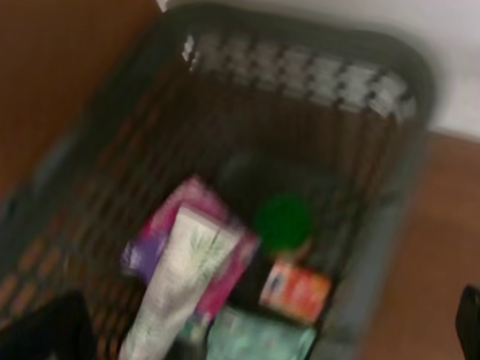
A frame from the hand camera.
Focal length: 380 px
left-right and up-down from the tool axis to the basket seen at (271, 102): left: 8 millimetres and down: 50 millimetres
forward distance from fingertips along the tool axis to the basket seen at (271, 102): 389 millimetres
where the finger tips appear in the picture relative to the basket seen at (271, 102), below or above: below
